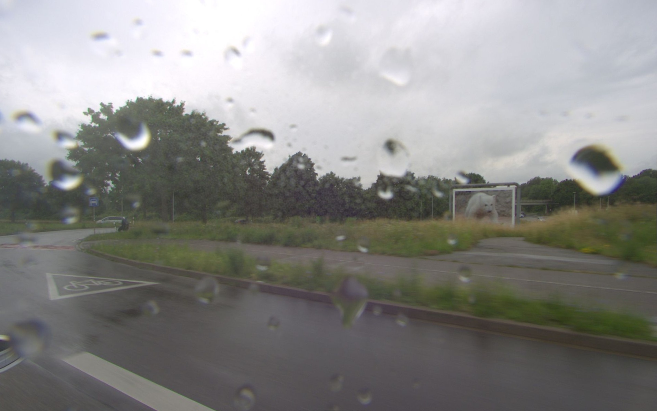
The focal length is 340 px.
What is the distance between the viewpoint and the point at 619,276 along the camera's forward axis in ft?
23.5

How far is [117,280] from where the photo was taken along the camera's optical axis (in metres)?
8.00

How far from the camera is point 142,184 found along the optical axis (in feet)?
90.5

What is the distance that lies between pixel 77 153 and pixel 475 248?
34.5 meters

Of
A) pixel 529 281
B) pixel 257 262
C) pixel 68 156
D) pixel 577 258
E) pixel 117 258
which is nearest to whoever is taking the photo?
pixel 529 281

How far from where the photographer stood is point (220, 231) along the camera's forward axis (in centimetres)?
2042

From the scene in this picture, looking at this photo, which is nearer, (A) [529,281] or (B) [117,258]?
(A) [529,281]

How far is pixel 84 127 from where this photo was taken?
105 feet

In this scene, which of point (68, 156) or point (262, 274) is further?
point (68, 156)

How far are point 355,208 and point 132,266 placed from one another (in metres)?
53.3

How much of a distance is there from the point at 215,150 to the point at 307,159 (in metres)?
30.7

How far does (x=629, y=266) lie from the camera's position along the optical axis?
27.3ft

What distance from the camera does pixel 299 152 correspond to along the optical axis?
202ft

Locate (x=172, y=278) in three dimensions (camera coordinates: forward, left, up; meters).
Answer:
(8.17, 3.79, -1.56)

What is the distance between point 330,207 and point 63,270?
177 feet

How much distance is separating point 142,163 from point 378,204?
49.9 m

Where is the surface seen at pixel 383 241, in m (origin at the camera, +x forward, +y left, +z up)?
(12.91, -2.08, -1.10)

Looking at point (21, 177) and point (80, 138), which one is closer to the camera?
point (80, 138)

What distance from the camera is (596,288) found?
20.3 feet

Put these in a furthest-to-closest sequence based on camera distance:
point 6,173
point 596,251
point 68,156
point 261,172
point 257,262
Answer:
point 6,173 > point 261,172 > point 68,156 > point 596,251 > point 257,262

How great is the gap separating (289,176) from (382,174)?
1989cm

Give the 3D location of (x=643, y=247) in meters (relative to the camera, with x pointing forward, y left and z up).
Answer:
(9.29, -8.69, -0.94)

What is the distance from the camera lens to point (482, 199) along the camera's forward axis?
4213 centimetres
